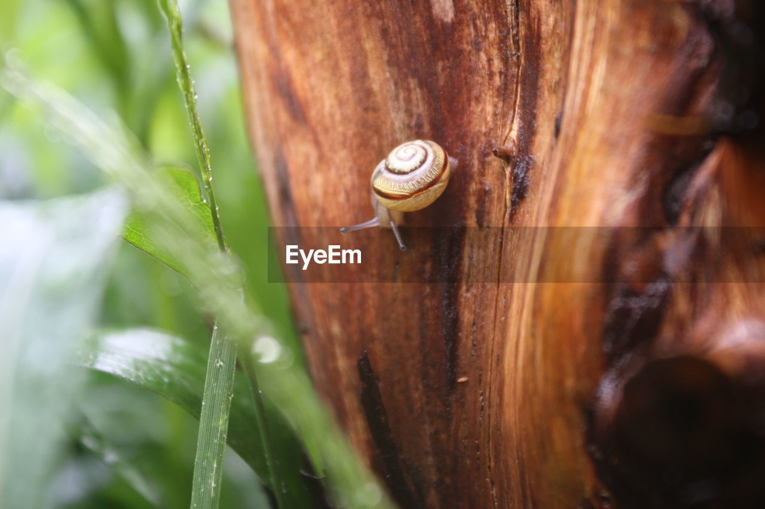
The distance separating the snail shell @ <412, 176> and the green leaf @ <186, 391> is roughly 7.3 cm.
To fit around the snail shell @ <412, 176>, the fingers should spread 1.9 cm.
